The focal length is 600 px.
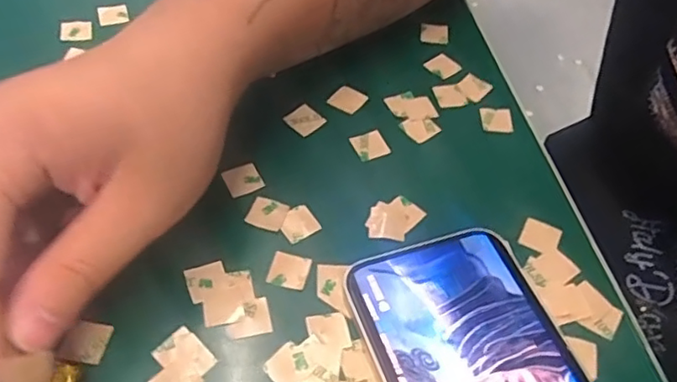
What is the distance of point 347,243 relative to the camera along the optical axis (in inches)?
9.72

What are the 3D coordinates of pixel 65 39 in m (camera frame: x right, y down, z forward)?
(-0.144, -0.079, 0.315)

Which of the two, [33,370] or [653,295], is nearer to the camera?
[33,370]

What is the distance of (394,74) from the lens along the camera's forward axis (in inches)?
12.38

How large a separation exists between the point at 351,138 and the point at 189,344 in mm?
122

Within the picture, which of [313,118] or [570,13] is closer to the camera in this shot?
[313,118]

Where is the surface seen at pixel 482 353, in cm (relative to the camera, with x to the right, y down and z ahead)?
(5.2, 5.9, 21.4)

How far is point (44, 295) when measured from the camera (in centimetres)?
17.6

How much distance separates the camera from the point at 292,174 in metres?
0.27

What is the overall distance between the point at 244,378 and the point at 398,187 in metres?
0.11

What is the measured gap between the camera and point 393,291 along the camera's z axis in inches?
8.94

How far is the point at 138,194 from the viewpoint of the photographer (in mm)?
188

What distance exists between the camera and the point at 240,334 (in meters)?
0.22

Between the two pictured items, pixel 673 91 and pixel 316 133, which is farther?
pixel 316 133

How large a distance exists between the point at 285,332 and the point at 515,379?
0.09m

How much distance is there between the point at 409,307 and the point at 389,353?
20 millimetres

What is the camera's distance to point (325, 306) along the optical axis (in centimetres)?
23.0

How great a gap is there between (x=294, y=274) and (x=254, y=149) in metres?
0.07

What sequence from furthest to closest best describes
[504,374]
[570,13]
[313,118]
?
[570,13] > [313,118] > [504,374]

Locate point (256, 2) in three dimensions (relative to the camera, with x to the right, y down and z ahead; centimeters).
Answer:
(-3.1, -7.2, 22.9)

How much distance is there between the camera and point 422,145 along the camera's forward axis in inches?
11.23

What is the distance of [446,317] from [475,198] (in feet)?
0.22

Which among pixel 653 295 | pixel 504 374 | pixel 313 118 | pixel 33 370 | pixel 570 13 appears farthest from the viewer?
pixel 570 13
